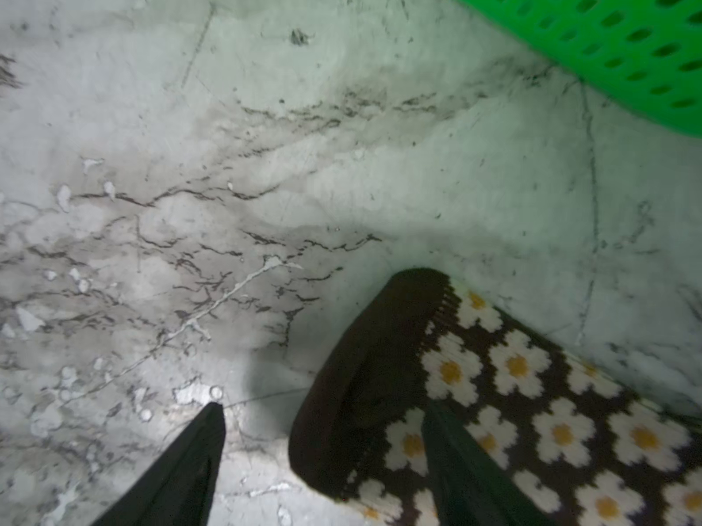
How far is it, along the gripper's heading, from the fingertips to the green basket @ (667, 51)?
The green basket @ (667, 51): 3 cm.
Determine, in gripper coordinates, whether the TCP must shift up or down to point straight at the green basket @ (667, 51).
You'd move up.
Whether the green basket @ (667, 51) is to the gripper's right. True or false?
True
